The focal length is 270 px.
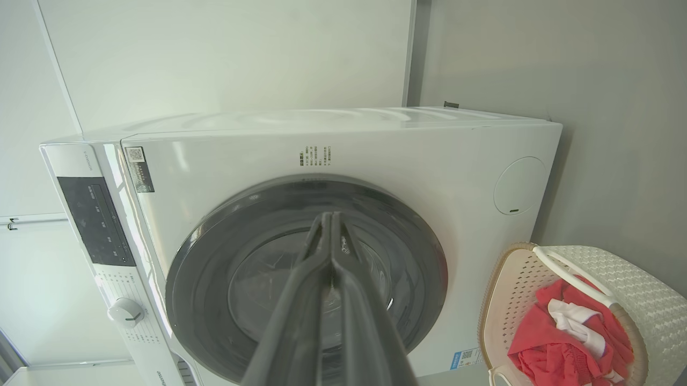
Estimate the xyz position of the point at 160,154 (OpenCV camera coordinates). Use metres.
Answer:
(-0.252, -0.079, 0.361)

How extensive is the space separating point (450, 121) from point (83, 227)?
0.65 meters

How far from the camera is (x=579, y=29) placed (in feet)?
1.35

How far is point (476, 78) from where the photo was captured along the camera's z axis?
67.2 cm

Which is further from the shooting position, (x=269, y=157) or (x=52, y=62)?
(x=52, y=62)

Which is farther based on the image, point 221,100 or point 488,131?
point 221,100

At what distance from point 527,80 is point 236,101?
82.2 cm

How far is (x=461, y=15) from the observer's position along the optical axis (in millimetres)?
715

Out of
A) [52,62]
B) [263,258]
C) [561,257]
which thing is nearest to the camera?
[561,257]

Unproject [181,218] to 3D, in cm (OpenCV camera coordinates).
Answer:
(-24.6, 1.0, 40.1)

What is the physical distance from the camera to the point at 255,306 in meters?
0.49

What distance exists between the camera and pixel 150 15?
752mm

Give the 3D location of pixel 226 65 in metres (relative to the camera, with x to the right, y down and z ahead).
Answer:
(-0.374, -0.466, 0.837)

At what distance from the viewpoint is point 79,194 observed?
40.4 centimetres

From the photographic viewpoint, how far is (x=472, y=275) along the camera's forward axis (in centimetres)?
53.2

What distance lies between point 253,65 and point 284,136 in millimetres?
631

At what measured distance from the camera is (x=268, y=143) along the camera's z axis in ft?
1.24

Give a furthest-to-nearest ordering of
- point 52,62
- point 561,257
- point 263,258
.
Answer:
1. point 52,62
2. point 263,258
3. point 561,257

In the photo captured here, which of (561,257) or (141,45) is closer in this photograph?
(561,257)

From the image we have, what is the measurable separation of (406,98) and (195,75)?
27.96 inches

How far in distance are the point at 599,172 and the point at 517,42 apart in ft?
1.07

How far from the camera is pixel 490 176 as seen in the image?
44.7 cm

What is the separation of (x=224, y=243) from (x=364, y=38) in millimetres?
808
